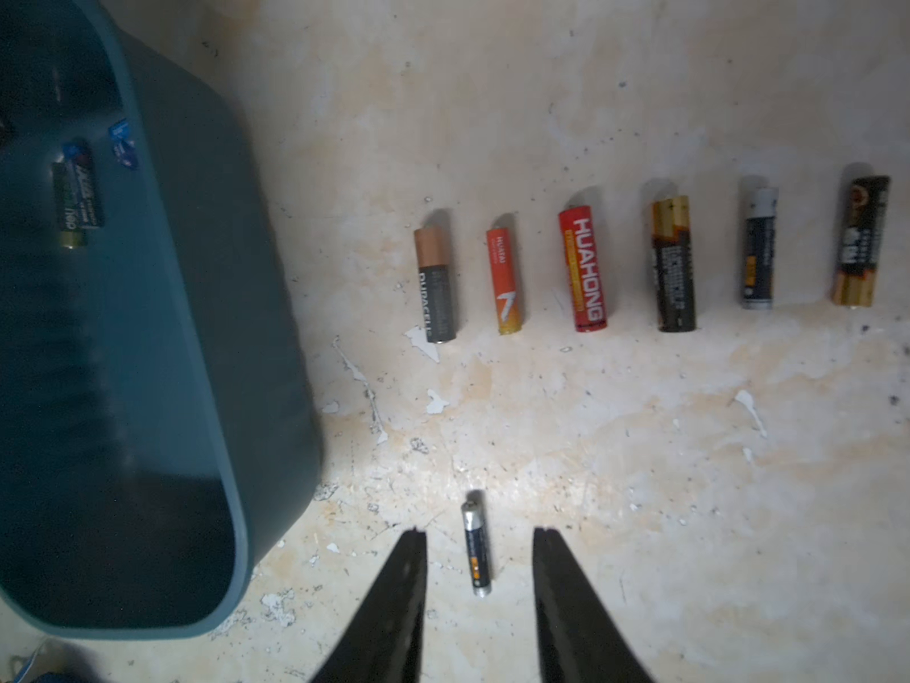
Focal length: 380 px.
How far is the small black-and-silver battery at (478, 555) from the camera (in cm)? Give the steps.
True size ≈ 4.5 cm
Edge pixels: (470, 500), (484, 596)
Size in pixels = √((484 − 470)² + (596 − 500)²) = 97 px
Distance from the camera = focal length × true size ÷ size in pixels = 380 × 4.5 ÷ 97 = 17.6 cm
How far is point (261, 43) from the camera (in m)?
0.186
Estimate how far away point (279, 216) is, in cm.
19.6
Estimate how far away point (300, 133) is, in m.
0.188
